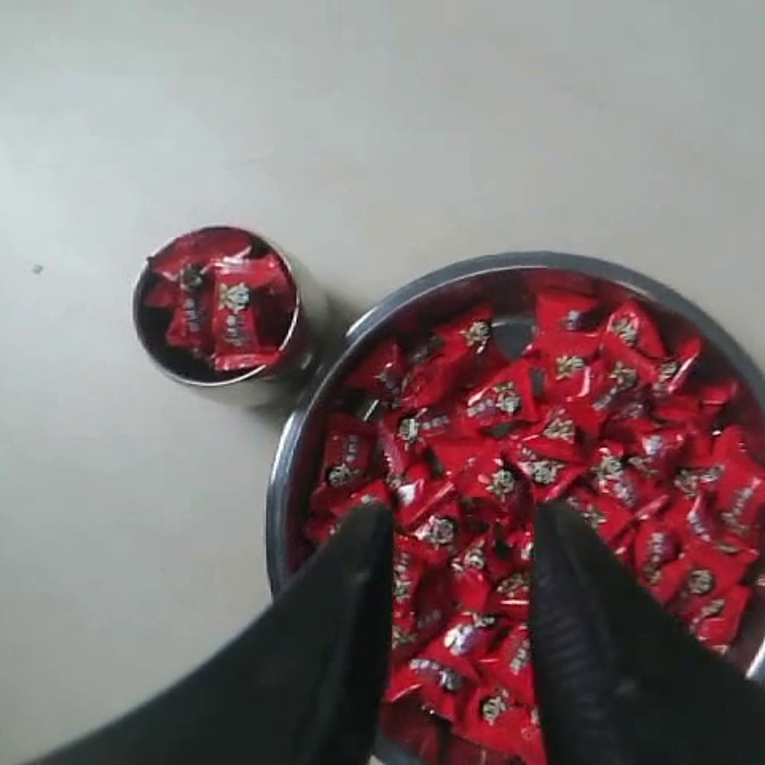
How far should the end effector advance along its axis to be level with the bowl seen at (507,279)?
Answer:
24.7 cm
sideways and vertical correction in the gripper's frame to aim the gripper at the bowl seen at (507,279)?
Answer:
2.2 cm to the right, 2.4 cm down
